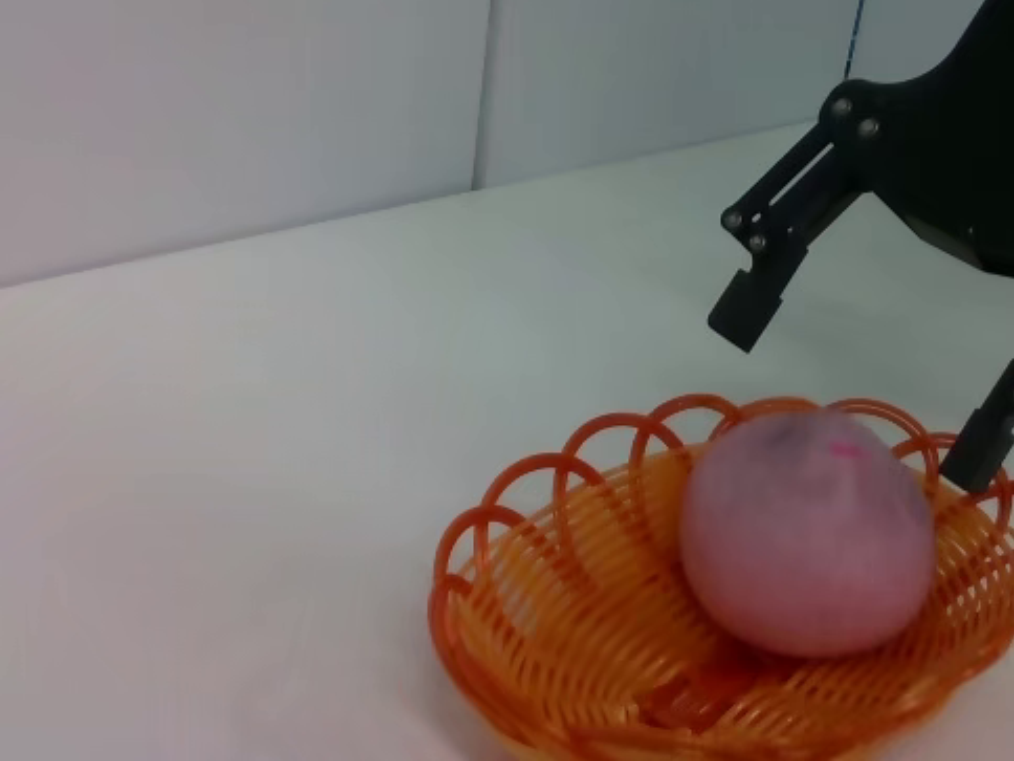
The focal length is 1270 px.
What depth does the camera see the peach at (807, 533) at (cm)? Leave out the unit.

30.1

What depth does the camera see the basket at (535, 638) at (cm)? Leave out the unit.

29.5

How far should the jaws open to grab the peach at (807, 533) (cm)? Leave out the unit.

6.4

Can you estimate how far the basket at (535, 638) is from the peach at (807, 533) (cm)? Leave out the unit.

6.8

